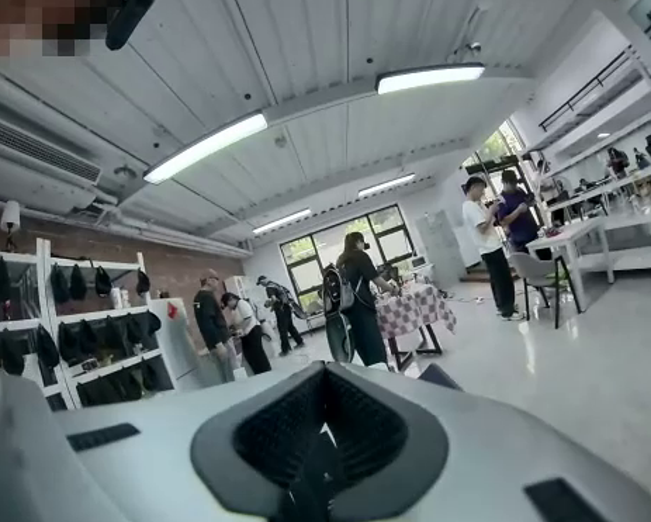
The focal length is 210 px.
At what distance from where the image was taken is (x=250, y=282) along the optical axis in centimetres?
525.3

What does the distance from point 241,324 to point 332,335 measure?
78.96 inches

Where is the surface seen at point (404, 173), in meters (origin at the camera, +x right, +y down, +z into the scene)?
(1.663, -1.851, 4.187)

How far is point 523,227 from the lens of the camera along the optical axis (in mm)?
1984

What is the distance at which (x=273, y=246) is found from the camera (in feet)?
17.02

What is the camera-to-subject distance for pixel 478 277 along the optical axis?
13.395 feet

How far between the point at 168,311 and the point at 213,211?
2148 millimetres

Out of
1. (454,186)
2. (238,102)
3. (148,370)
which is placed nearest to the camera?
(148,370)

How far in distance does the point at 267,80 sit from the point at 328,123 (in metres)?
0.99

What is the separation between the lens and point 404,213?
4972 millimetres

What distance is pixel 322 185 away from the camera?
3809mm

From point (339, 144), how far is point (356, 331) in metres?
2.55

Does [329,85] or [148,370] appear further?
[329,85]

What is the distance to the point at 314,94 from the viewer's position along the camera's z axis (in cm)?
176.8

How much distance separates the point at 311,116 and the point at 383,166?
2.01m

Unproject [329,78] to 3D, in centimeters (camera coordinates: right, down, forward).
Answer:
(3.6, -173.9, 166.8)

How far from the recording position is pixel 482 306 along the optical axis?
2.81m

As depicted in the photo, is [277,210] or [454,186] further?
[454,186]

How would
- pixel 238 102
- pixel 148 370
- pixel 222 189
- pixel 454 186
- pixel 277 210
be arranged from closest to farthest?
pixel 148 370 → pixel 238 102 → pixel 222 189 → pixel 277 210 → pixel 454 186

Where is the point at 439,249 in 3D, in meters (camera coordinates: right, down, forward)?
(2.813, -0.281, 4.901)

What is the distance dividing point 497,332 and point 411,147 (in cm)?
329.5

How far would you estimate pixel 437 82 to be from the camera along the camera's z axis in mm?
1529

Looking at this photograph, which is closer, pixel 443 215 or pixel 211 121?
pixel 211 121
